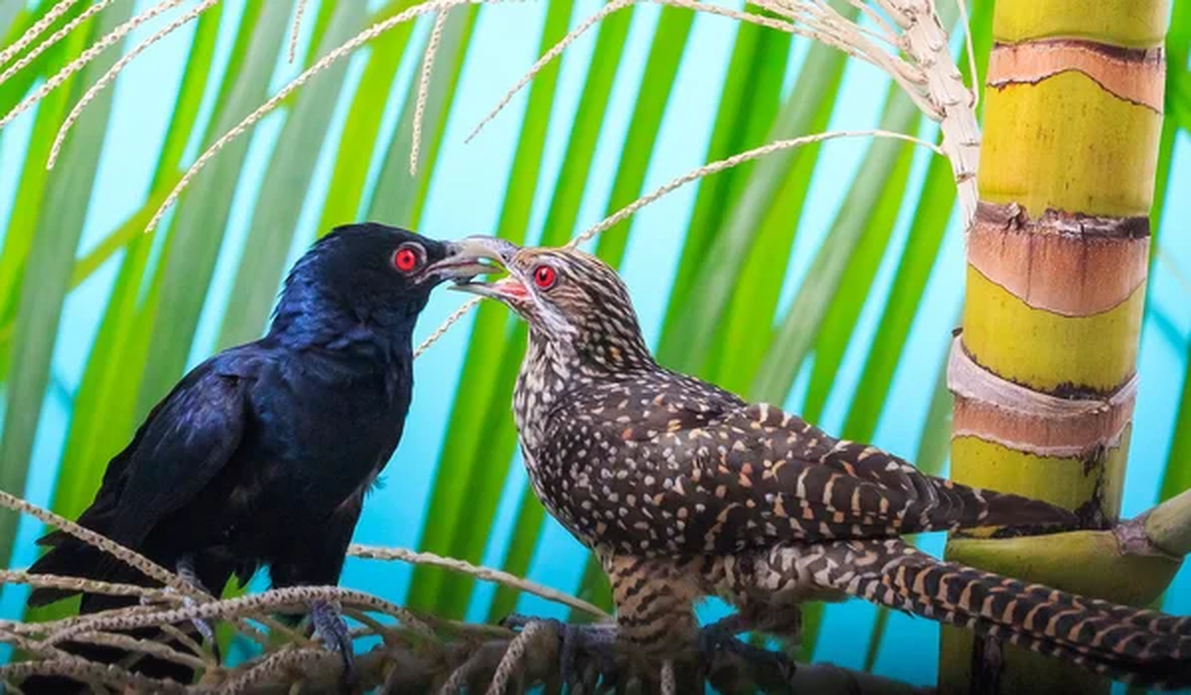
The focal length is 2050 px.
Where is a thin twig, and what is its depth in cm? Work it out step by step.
Location: (677, 185)
Endpoints: (415, 352), (916, 138)
Span in the image = sqrt((916 - 415)^2 + (352 - 138)^2) = 545 px
Actual span: about 24.0 cm
Distance = focal length * actual span / span in the image = 2050 * 24.0 / 545 = 90.3 cm
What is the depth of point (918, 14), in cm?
87.3
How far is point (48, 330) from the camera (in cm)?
105.2
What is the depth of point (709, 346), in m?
1.09
